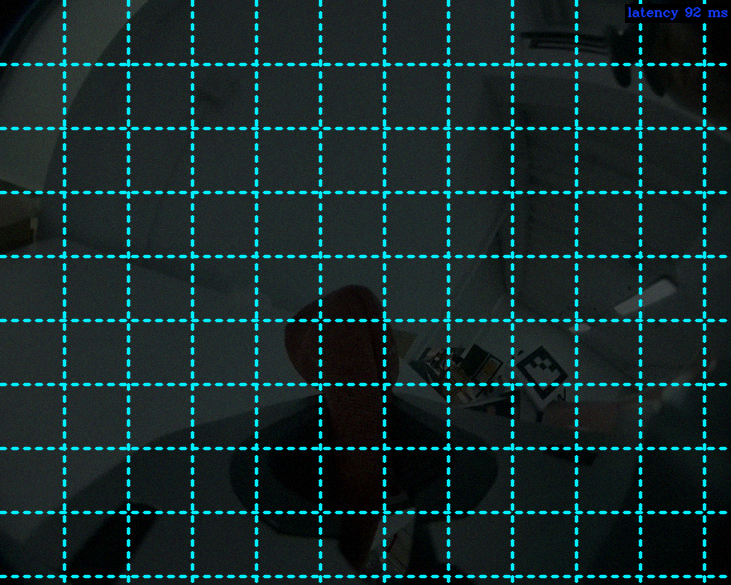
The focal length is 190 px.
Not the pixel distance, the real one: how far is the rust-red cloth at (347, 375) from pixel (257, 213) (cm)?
58.5 cm.
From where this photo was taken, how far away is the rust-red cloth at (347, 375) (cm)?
7.9 cm.
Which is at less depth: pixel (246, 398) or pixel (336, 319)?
Pixel (336, 319).
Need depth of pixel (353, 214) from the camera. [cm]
69.8 cm.
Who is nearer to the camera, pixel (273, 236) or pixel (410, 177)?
Pixel (273, 236).
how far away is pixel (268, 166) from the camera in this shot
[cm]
45.2 cm.
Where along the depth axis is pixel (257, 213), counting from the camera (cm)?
49.7 cm.
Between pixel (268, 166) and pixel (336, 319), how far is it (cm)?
57.8 cm.
